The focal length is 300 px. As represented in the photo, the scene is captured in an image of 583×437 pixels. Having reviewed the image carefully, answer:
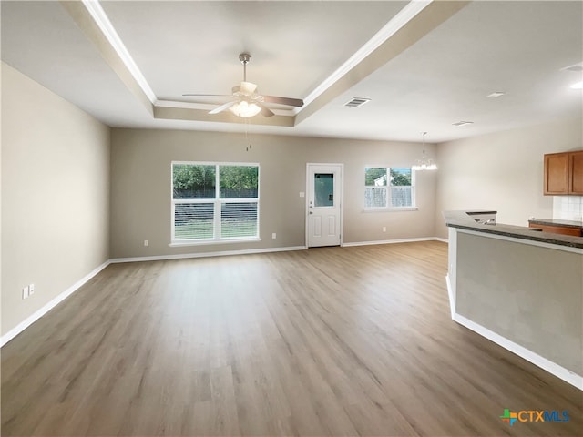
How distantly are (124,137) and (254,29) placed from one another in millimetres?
4122

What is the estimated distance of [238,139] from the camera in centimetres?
638

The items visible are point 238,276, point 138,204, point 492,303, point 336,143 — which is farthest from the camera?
point 336,143

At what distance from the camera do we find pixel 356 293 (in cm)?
406

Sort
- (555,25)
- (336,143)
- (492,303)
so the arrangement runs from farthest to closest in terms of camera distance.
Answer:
(336,143)
(492,303)
(555,25)

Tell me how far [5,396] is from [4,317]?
3.67 ft

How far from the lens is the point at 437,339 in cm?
280

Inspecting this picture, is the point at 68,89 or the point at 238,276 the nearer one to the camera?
the point at 68,89

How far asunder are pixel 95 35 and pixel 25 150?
1472 millimetres

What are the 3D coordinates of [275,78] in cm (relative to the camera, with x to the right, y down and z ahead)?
(-21, -188, 400)

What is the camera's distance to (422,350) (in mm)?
2609

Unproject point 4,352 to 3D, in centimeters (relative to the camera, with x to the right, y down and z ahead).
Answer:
(-248, 116, 256)

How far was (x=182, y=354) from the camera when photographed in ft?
8.38

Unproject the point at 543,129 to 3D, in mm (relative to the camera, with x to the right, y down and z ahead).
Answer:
(4711, -1661, 5555)

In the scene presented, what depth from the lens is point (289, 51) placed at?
10.5 ft

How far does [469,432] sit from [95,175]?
5.70 metres

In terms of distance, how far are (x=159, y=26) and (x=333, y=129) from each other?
3.89 metres

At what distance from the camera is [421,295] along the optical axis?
13.0 ft

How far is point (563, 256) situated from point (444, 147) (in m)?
6.38

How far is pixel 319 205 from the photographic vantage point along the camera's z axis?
23.5ft

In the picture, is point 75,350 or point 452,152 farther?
point 452,152

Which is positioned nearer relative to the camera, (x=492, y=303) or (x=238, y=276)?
(x=492, y=303)

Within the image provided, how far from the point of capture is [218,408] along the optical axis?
1915 mm
